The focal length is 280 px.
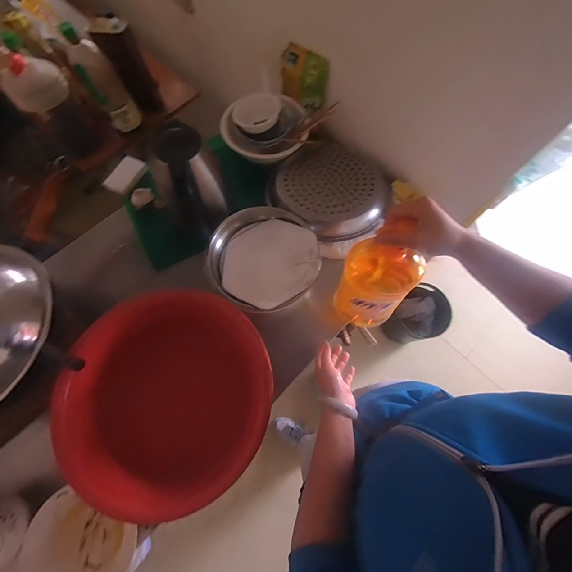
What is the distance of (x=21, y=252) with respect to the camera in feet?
1.70

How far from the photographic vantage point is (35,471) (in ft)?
2.07

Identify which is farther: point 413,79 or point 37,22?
point 37,22

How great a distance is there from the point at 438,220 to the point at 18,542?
30.80 inches

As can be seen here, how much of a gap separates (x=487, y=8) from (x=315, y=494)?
793 millimetres

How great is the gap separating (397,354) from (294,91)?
1.25 meters

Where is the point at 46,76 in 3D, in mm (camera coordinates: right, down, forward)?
(-600, -524, 703)

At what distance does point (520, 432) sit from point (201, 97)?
1168 mm

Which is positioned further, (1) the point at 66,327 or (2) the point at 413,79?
(2) the point at 413,79

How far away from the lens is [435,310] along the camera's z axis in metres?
1.21

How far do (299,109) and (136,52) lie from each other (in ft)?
1.63

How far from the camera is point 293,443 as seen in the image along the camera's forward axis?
1.14 meters

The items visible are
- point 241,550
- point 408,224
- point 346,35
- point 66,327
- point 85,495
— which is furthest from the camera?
point 241,550

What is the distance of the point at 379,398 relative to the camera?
45.6 centimetres

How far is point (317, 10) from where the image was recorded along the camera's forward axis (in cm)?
66.5

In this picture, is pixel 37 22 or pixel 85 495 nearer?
pixel 85 495

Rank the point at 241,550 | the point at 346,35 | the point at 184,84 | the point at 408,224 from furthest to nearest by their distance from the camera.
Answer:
the point at 241,550, the point at 184,84, the point at 346,35, the point at 408,224

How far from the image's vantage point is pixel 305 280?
1.791 feet

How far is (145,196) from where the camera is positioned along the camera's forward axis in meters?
0.67

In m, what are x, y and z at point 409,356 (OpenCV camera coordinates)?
(0.622, 0.354, 1.420)

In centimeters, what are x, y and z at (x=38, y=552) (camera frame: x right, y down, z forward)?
(-39.5, 42.5, 44.9)

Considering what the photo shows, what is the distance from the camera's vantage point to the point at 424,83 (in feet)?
2.15

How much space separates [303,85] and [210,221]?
0.43m
